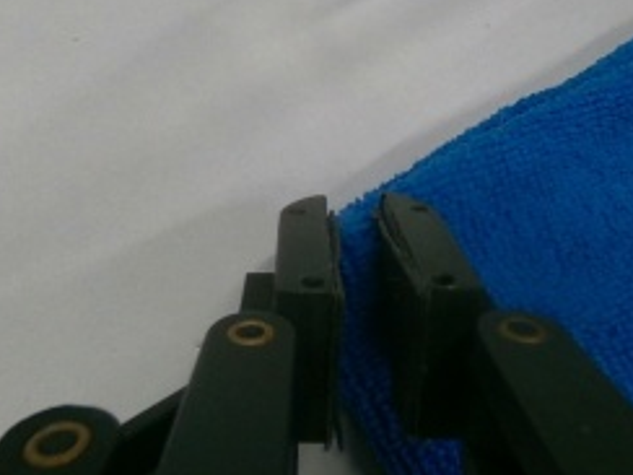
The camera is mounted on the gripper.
<question>Distance, the point at [543, 369] to the point at [219, 3]? Report lengths in cm. Round it. Digits only.</question>
<answer>11</answer>
<question>From the camera, how far is the point at [180, 180]? Report lengths in cm. Round it. Digits only.</question>
<answer>11</answer>
<question>Estimate how far from the lens the point at [507, 29] is. Report lengths in cm. Round it. Digits only.</question>
<answer>15</answer>
